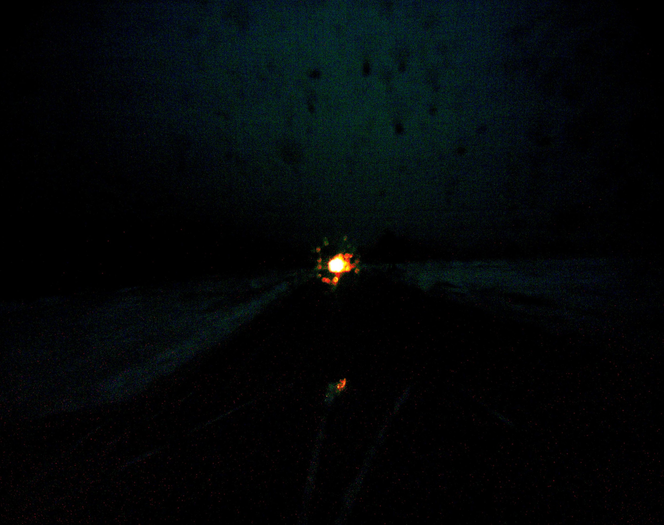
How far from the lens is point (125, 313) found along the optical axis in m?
12.6

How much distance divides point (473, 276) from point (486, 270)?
776cm

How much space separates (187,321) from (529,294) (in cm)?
1478

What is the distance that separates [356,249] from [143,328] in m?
55.0

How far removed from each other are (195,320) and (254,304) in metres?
2.82

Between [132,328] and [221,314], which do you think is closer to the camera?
[132,328]

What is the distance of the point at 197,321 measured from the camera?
931 centimetres

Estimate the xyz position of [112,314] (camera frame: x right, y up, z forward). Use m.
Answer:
(-11.67, -2.62, 12.32)

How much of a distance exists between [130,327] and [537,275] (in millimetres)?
25471

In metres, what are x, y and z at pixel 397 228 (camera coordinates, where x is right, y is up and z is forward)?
(8.04, 4.62, 29.24)

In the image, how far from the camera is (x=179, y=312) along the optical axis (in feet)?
38.9

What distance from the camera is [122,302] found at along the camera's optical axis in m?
17.8

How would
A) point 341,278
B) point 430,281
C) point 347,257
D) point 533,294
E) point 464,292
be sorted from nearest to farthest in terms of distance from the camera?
1. point 533,294
2. point 464,292
3. point 430,281
4. point 341,278
5. point 347,257

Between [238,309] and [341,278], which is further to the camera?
[341,278]

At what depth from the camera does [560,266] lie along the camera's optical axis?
24115mm

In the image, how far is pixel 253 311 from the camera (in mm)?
9836

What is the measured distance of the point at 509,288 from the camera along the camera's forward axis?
42.2 ft

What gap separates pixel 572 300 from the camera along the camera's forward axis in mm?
8614

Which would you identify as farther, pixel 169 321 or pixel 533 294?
pixel 533 294

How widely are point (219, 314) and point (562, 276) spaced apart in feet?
72.9

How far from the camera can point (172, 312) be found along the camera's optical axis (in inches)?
474

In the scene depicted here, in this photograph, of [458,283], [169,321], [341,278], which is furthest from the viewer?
[341,278]

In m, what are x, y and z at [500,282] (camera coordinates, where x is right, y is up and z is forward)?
(11.19, -1.18, 15.64)
